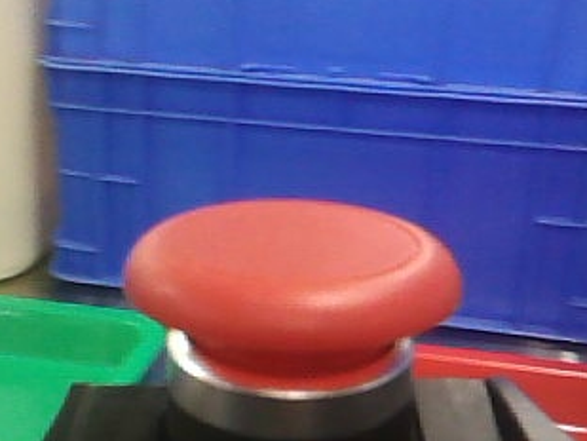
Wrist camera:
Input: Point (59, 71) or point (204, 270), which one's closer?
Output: point (204, 270)
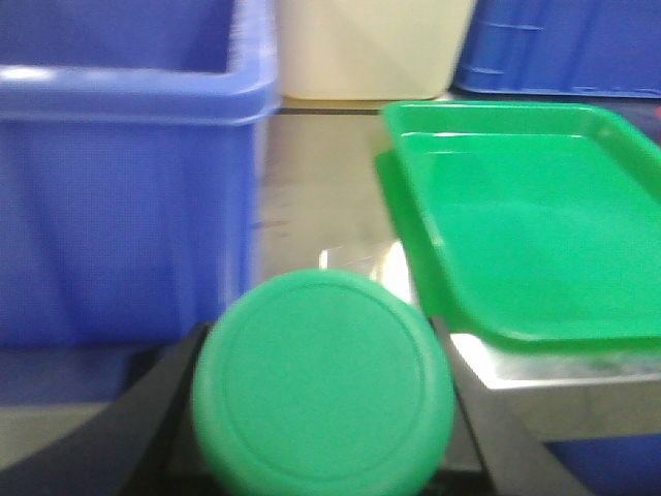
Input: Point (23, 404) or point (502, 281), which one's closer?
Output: point (23, 404)
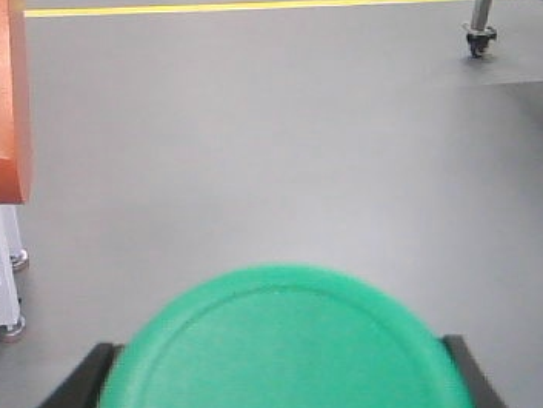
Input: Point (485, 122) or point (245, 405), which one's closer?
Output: point (245, 405)
